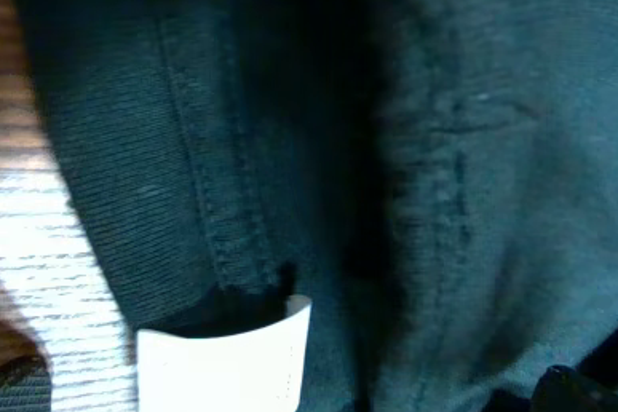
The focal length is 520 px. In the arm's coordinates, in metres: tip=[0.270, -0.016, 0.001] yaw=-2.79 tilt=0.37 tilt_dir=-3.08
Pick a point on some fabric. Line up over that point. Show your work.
Fabric: at (406, 106)
Going straight down, the gripper lands at: (275, 355)
Offset right in the image: about 0.025 m
Offset up in the image: about 0.046 m
Image right, in the arm's axes = (cos(yaw), sin(yaw)) = (cos(-2.79), sin(-2.79)) = (-0.939, -0.344)
Image up, in the arm's axes = (-sin(yaw), cos(yaw)) = (0.344, -0.939)
Move = offset right * image right + offset up * image up = 0.025 * (-0.939, -0.344) + 0.046 * (0.344, -0.939) = (-0.008, -0.052) m
Goal = tip + move = (0.270, -0.016) + (-0.008, -0.052) = (0.262, -0.068) m
Distance to move = sqrt((-0.008)^2 + (-0.052)^2) = 0.053 m
Lined up to begin with (within 0.02 m)? 0.053 >= 0.02, so no
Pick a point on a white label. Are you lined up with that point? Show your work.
White label: at (217, 382)
Going straight down, the gripper lands at: (275, 355)
Offset right in the image: about -0.011 m
Offset up in the image: about -0.004 m
Image right, in the arm's axes = (cos(yaw), sin(yaw)) = (cos(-2.79), sin(-2.79)) = (-0.939, -0.344)
Image up, in the arm's axes = (-sin(yaw), cos(yaw)) = (0.344, -0.939)
Move = offset right * image right + offset up * image up = -0.011 * (-0.939, -0.344) + (-0.004) * (0.344, -0.939) = (0.009, 0.008) m
Goal = tip + move = (0.270, -0.016) + (0.009, 0.008) = (0.279, -0.008) m
Distance to move = sqrt(0.009^2 + 0.008^2) = 0.012 m
Lined up (within 0.02 m)? 0.012 < 0.02, so yes
